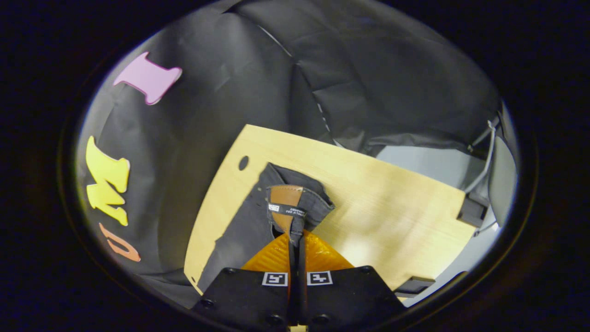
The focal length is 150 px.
Prompt: Find the depth of the point at (407,100).
Response: 50 centimetres.

Prompt: Find the distance between the point at (249,71) and the camera.
Response: 43 centimetres.

Prompt: For this image, determine the depth of the point at (220,78).
Response: 38 centimetres.

